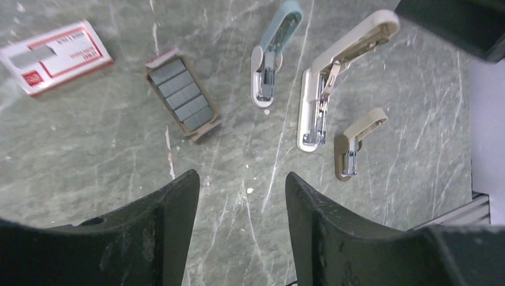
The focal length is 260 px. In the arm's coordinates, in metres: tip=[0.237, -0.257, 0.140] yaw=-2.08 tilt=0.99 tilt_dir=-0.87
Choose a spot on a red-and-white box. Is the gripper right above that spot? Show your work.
Red-and-white box: pixel (46, 59)
Where the gripper would land: (185, 161)
Gap right in the picture ≈ -0.114 m
Gap up in the picture ≈ 0.083 m
Picture right, in the arm's axes = (cos(yaw), sin(yaw)) = (cos(-2.08), sin(-2.08)) = (-0.487, -0.873)
Picture up, in the arm's axes = (-sin(yaw), cos(yaw)) = (0.873, -0.487)
Move = gap right × picture right + gap up × picture up = -0.114 × (-0.487, -0.873) + 0.083 × (0.873, -0.487) = (0.128, 0.059) m
Target = tip + move = (0.237, -0.257) + (0.128, 0.059) = (0.365, -0.198) m
Distance to move = √(0.128² + 0.059²) = 0.141 m
Lined up (within 0.02 m)? 0.141 ≥ 0.02, so no
